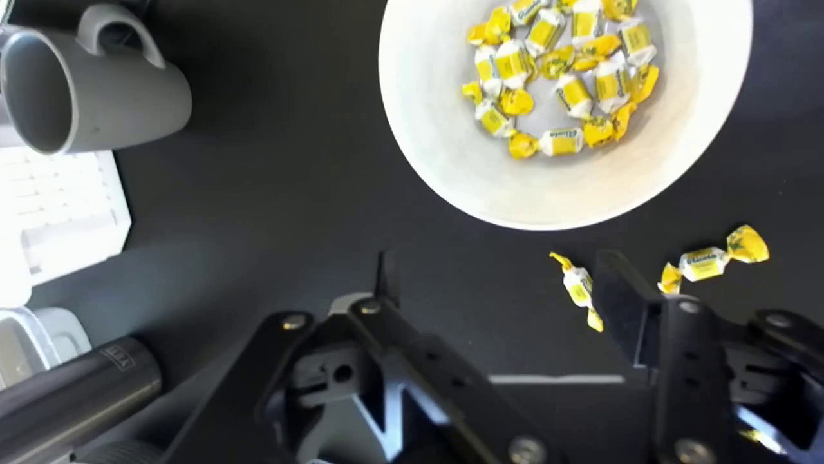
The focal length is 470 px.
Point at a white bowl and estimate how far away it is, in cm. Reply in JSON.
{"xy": [535, 193], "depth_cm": 26.1}
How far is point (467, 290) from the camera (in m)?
0.34
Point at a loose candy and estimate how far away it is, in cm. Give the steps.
Pixel: (578, 287)
Endpoints: (565, 257), (602, 331)
Size in the image = √((602 − 565)² + (331 − 257)²) = 83 px
Real size ≈ 5.3 cm
Depth = focal length × real size / size in the image = 470 × 5.3 / 83 = 30.0 cm
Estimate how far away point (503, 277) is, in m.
0.33
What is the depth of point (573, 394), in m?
0.09
